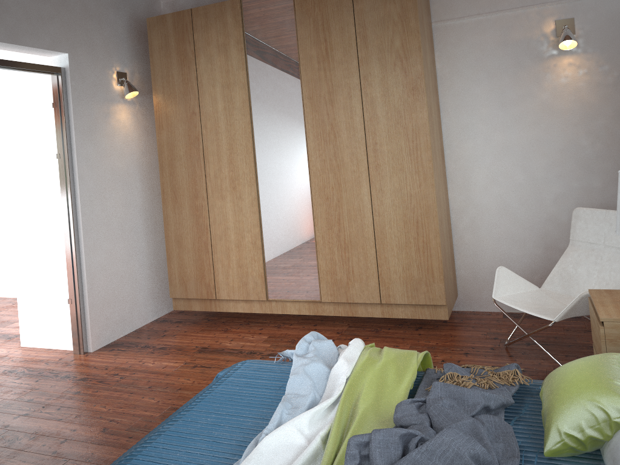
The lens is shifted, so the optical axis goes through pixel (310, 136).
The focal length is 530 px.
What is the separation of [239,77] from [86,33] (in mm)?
1233

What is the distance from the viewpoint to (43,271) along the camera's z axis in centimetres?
401

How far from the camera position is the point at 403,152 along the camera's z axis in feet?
11.7

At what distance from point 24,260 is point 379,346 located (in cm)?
277

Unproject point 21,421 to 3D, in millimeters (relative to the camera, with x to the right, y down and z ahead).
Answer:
(-1565, 1543, 2865)

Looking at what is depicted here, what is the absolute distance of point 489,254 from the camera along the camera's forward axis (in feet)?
12.9

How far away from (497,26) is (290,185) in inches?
75.5

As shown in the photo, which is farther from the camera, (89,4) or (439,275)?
(89,4)

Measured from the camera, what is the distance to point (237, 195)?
4036 mm

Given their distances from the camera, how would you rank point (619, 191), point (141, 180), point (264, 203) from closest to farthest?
point (619, 191) < point (264, 203) < point (141, 180)

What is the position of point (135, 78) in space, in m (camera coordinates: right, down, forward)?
(-1.50, -0.50, 4.54)

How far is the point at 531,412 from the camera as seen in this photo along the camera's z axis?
6.30 feet

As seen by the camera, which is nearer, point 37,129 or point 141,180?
point 37,129

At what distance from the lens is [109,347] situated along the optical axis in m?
3.90

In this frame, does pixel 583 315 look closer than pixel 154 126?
Yes

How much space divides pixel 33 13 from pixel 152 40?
36.1 inches

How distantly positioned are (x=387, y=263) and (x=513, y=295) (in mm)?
816

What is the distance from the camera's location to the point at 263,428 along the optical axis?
77.9 inches

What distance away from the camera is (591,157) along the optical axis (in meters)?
3.66

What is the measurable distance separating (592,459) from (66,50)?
151 inches

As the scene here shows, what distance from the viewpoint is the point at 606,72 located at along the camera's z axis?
3.63m

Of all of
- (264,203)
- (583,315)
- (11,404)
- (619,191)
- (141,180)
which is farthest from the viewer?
(141,180)

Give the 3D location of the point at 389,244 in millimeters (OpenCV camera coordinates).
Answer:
(538, 738, 3599)
